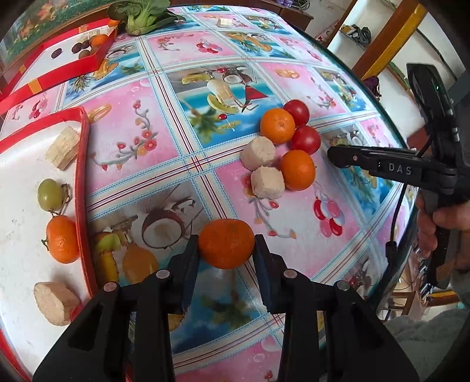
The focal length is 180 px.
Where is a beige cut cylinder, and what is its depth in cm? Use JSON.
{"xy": [258, 153], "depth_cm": 13.7}
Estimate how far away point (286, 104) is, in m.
0.177
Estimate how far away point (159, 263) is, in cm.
12.1
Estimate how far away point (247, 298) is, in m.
0.123
